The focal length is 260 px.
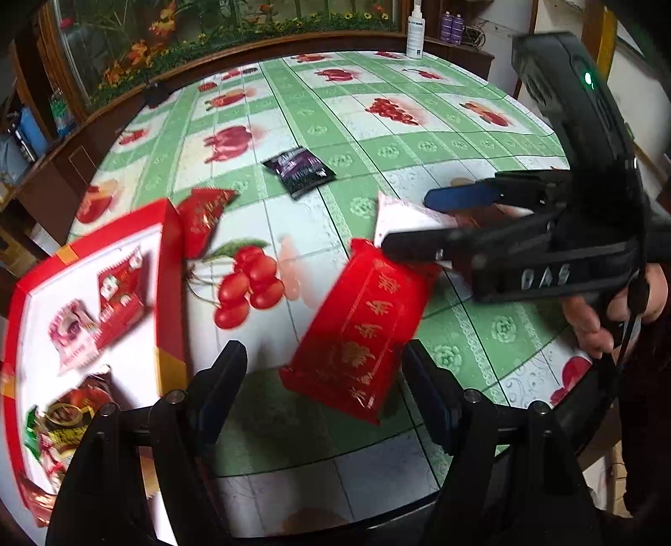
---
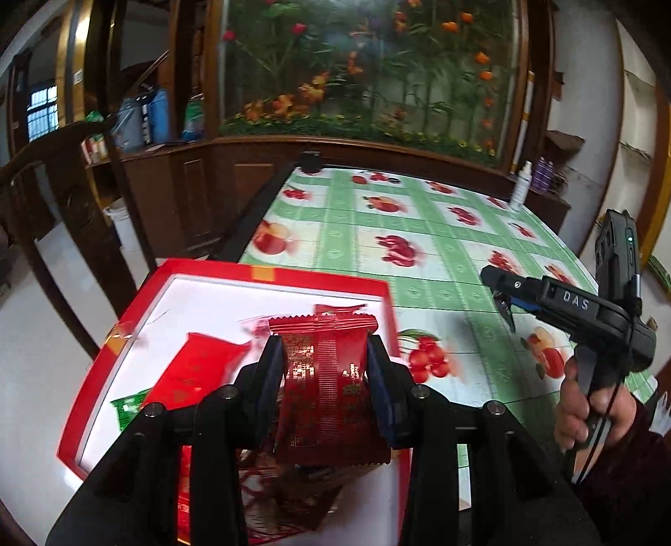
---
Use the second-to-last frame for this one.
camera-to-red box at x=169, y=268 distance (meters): 0.14
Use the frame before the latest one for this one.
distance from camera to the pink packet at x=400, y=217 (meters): 0.17
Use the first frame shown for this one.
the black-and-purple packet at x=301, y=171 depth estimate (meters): 0.21
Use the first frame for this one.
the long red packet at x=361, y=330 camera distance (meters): 0.13
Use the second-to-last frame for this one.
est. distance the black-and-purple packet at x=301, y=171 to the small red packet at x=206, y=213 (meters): 0.09
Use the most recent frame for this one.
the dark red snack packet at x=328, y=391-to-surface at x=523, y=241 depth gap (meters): 0.40
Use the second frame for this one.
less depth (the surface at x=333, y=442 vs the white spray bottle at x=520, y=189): surface at x=333, y=442
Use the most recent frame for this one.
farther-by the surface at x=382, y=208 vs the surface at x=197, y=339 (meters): 0.33
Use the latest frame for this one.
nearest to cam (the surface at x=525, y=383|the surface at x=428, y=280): surface at x=525, y=383
